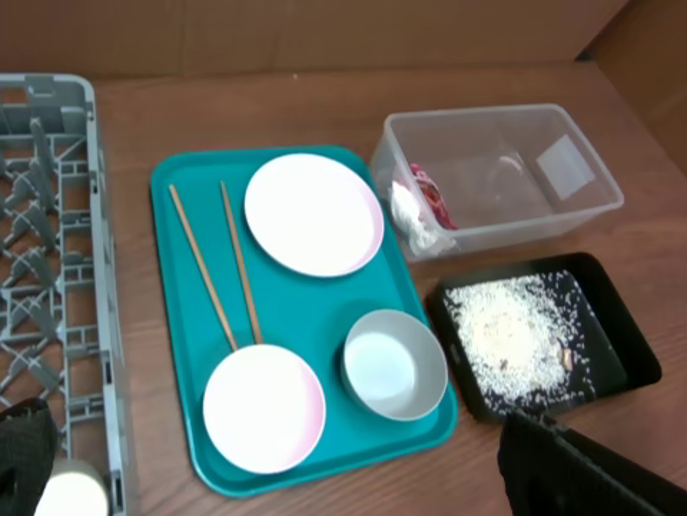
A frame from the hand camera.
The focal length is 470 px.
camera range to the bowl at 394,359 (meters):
0.539
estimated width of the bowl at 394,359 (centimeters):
11.7
